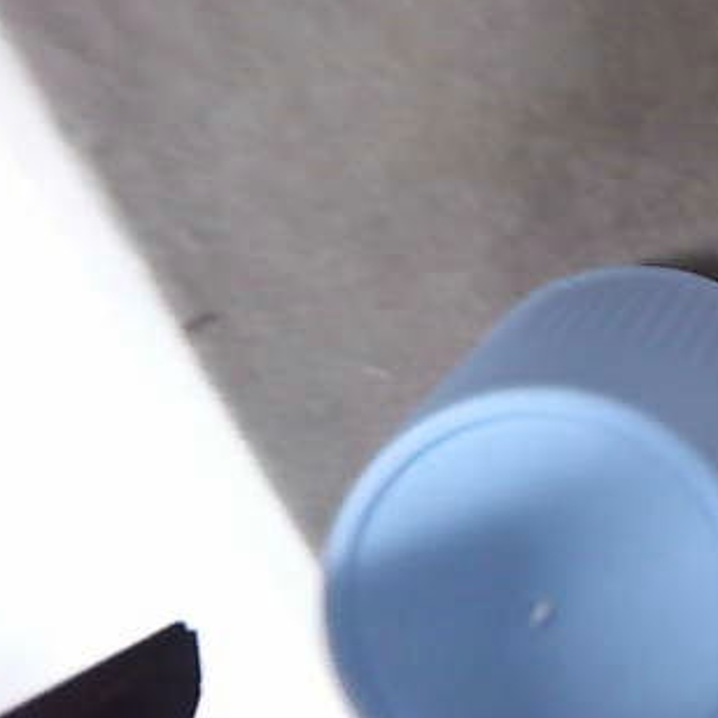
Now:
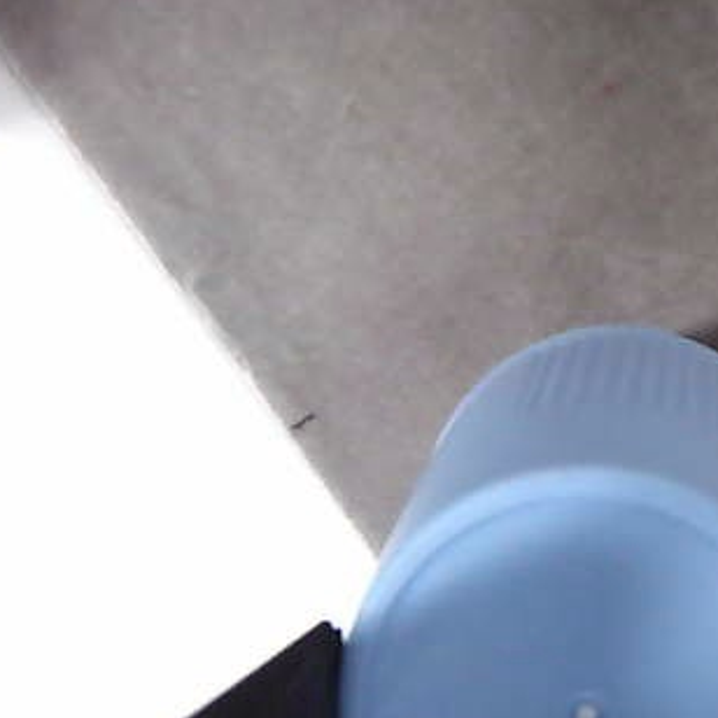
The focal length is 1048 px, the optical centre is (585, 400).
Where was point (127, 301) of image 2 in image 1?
[11, 163]
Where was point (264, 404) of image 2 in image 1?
[155, 297]
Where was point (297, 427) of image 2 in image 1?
[191, 328]
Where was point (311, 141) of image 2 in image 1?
out of view
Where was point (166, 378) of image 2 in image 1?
[50, 258]
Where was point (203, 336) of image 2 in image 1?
[97, 213]
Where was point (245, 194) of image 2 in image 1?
[158, 48]
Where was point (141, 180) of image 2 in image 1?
[38, 21]
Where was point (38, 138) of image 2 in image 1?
out of view
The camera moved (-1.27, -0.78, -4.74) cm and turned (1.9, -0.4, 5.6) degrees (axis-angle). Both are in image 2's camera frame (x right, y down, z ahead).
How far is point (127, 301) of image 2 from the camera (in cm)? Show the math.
Match in image 1: (11, 163)
Lens distortion: small
Corrected for the turn = (11, 163) rotated by (-1.9, 0.4, -5.6) degrees = (5, 256)
Disparity in x = 5 - 127 = -122 px
Pixels from centre = 5 - 585 = -580 px
Depth = (focal length · move right - pixels from centre · move ahead) / disparity = (1048 · (-1.27) - (-580) · (-4.74)) / (-122) = (-1330.96 - 2749.2) / (-122) = -4080.16 / (-122) = 33.4 cm
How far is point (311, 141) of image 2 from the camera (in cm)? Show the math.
Match in image 1: out of view, so can't triangulate
Depth ≈ 32.8 cm
